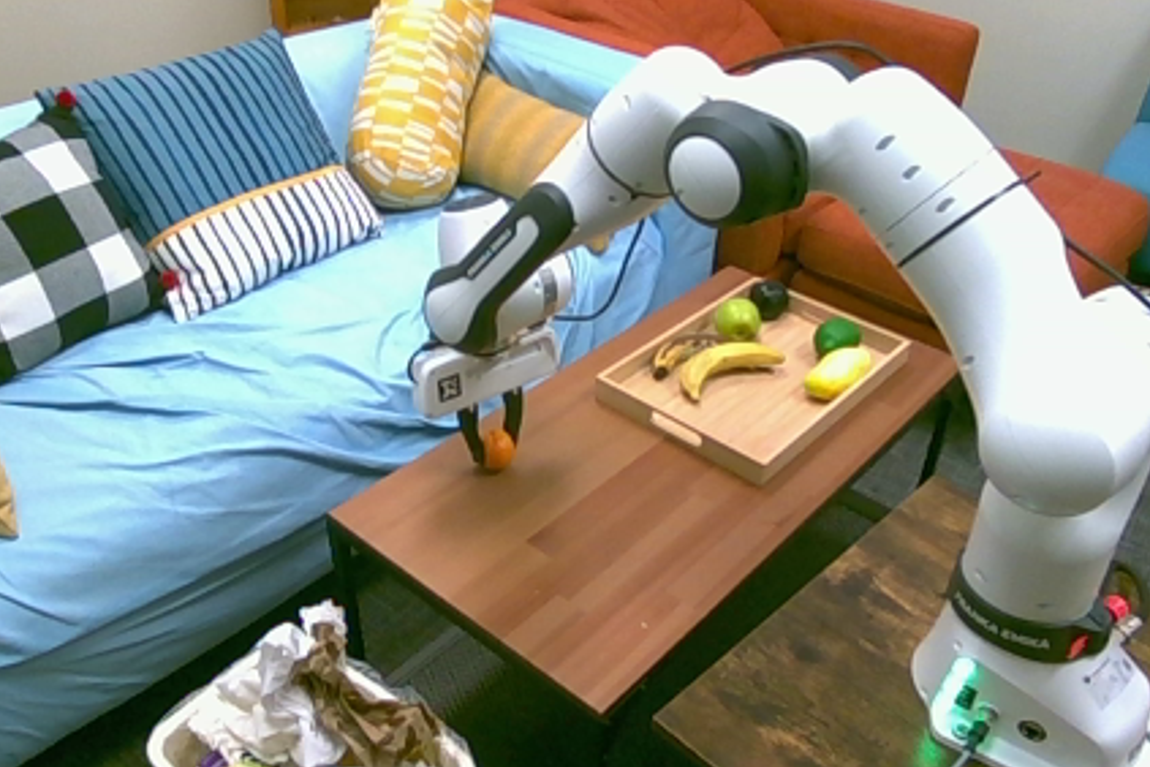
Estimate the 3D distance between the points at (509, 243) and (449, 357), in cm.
26.6
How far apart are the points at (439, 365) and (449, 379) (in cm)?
2.8
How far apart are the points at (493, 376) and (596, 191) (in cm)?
38.7
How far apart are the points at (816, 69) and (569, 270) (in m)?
0.394
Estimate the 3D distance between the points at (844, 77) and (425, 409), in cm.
63.0
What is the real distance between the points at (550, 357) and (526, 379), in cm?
4.3
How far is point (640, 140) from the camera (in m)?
0.966
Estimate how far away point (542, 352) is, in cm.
137.5
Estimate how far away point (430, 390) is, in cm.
130.0
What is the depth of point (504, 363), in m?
1.351
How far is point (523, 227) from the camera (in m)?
1.055
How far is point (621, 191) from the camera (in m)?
1.011
